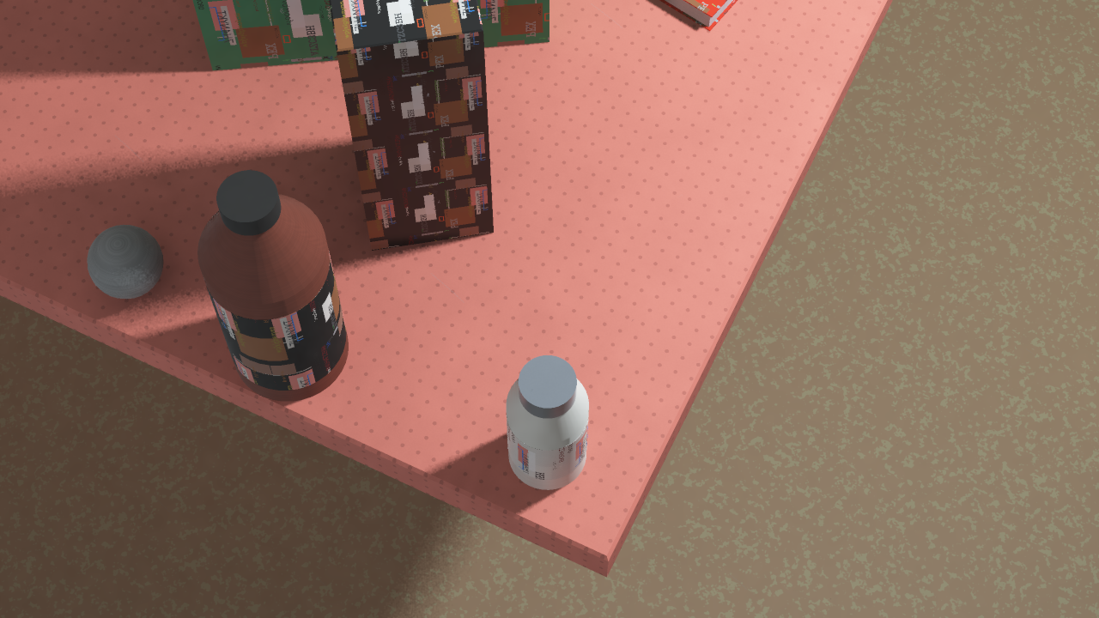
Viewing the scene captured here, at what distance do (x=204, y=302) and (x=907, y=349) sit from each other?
0.870m

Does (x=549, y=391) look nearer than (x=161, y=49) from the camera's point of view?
Yes

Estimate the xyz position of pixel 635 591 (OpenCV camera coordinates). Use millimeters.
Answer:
(78, 255, 1599)

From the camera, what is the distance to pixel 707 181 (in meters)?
1.074

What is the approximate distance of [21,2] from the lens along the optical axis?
1135mm

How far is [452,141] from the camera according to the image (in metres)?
0.962

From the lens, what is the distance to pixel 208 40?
108.2 cm

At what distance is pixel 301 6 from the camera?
106.2 centimetres

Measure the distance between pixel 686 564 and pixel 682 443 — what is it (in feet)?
0.391

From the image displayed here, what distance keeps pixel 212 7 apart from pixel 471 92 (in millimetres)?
216

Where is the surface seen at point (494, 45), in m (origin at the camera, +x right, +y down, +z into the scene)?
(-0.035, -0.166, 1.117)

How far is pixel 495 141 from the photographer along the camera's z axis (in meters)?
1.087

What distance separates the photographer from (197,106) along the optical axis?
109.8 centimetres

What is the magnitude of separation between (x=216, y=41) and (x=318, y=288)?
239 mm

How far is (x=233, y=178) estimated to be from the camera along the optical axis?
0.875 m

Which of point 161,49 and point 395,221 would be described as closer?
point 395,221

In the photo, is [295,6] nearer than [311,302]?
No
